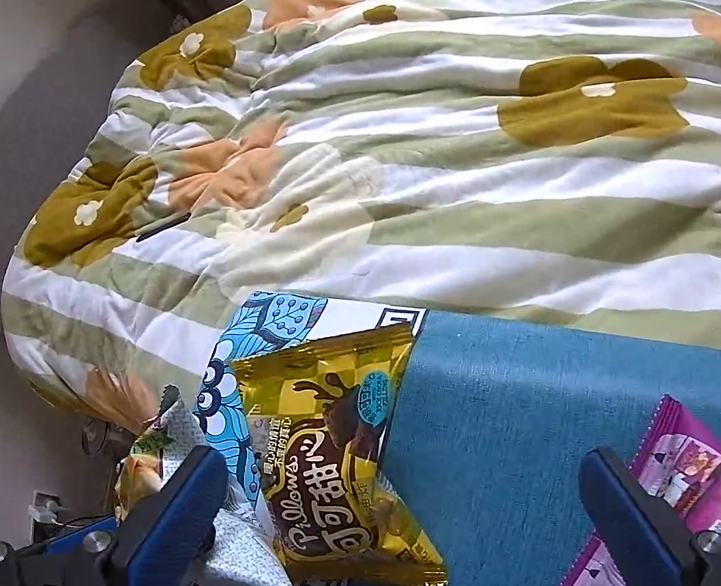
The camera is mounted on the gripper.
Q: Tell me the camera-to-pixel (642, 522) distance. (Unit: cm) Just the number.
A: 6.4
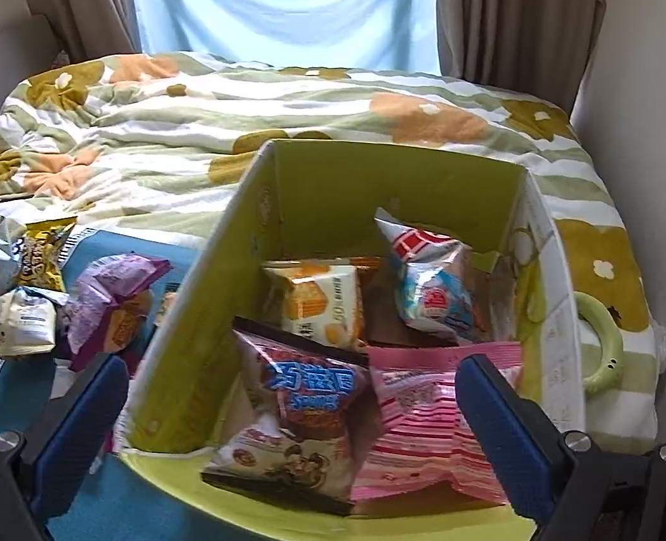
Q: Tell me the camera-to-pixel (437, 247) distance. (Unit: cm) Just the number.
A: 30.9
